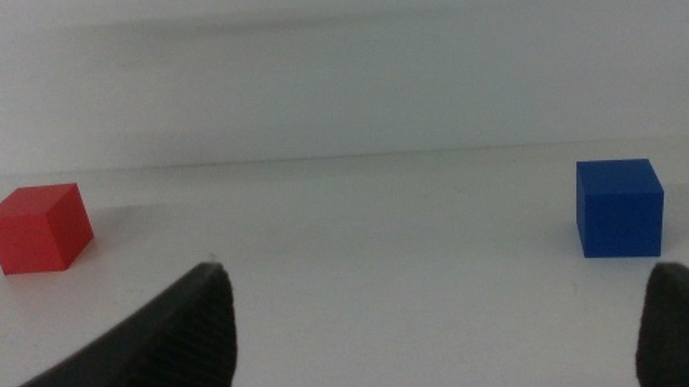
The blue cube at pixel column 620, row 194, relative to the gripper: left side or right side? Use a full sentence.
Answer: The side of the gripper that the blue cube at pixel column 620, row 194 is on is the right.
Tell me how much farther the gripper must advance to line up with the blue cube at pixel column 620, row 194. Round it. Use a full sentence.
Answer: To be level with the blue cube at pixel column 620, row 194, the gripper must still advance 30 centimeters.
